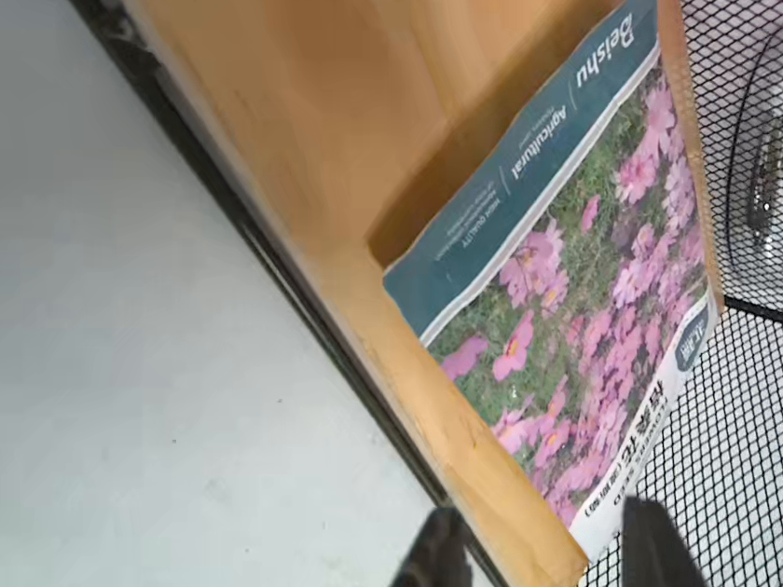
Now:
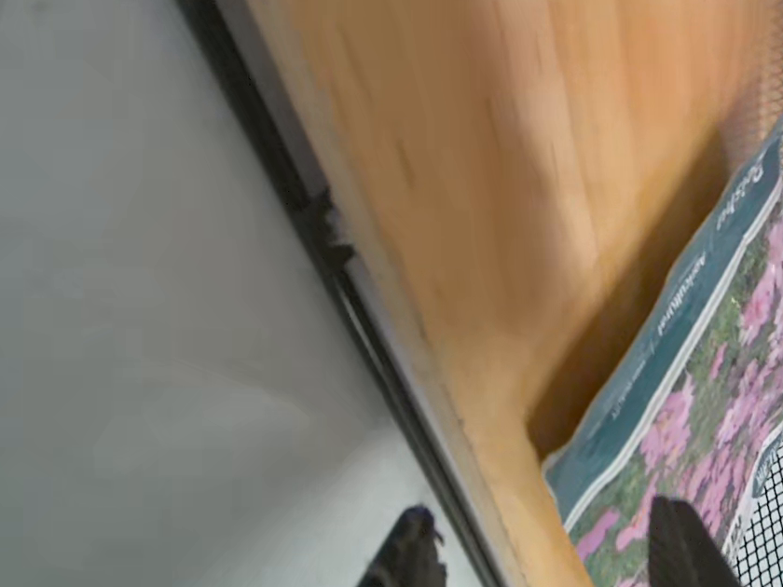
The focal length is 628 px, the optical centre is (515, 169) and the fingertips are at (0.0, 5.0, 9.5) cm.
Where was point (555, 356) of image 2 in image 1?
[395, 183]
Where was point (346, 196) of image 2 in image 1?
[130, 2]
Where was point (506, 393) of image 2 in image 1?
[342, 210]
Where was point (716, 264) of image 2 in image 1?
[580, 119]
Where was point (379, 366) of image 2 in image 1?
[211, 177]
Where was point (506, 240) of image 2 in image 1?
[320, 66]
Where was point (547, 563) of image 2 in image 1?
[416, 377]
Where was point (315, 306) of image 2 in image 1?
[129, 111]
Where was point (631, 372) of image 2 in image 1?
[482, 207]
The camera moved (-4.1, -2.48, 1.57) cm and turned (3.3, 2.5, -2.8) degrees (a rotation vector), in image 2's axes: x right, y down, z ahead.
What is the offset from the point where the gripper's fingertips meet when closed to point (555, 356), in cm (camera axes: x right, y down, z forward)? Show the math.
In image 1: (395, 183)
Lens distortion: small
Without the rotation = (395, 183) rotated by (-3.3, -2.5, 2.8) degrees = (365, 213)
Disparity in x = 365 − 555 = -190 px
Pixels from centre = 365 − 515 = -150 px
Depth = (focal length × move right − pixels from centre × move ahead) / disparity = (628 × (-4.1) − (-150) × 1.57) / (-190) = (-2574.8 − (-235.5)) / (-190) = -2339.3 / (-190) = 12.3 cm
Right of the camera ≈ 0.8 cm
Down from the camera ≈ 3.4 cm
Offset = (right, down, depth) − fingertips = (0.8, 3.4, 12.3) − (0.0, 5.0, 9.5) = (0.8, -1.6, 2.8) cm
Is that point where the fingertips would close? no
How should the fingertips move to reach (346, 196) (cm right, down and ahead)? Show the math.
In image 1: (130, 2)
Lens distortion: small
Without the rotation = (130, 2) rotated by (-3.3, -2.5, 2.8) degrees = (105, 17)
Disparity in x = 105 − 346 = -241 px
Pixels from centre = 105 − 515 = -410 px
Depth = (focal length × move right − pixels from centre × move ahead) / disparity = (628 × (-4.1) − (-410) × 1.57) / (-241) = (-2574.8 − (-643.7)) / (-241) = -1931.1 / (-241) = 8.0 cm
Right of the camera = (x − centre x) × depth / focal length = (346 − 515) × 8.0 / 628 = -2.2 cm
Down from the camera = (y − centre y) × depth / focal length = (196 − 169) × 8.0 / 628 = 0.3 cm
Offset = (right, down, depth) − fingertips = (-2.2, 0.3, 8.0) − (0.0, 5.0, 9.5) = (-2.2, -4.7, -1.5) cm
Is that point where the fingertips would close? no
